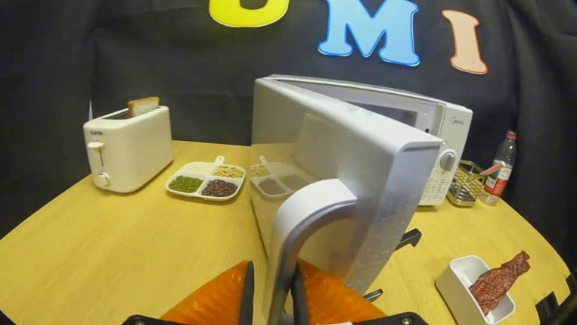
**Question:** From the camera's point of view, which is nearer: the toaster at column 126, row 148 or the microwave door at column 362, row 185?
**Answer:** It looks like the microwave door is nearer.

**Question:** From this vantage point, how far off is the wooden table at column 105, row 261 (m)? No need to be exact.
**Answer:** Close to 0.25 metres.

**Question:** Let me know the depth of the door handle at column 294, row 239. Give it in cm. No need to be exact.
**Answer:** Close to 11 centimetres.

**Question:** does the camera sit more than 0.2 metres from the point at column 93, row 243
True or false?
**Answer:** True.

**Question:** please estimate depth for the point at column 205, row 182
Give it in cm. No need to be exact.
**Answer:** Roughly 51 centimetres from the viewpoint.

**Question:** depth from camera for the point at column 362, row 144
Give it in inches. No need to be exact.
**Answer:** Estimated at 5 inches.

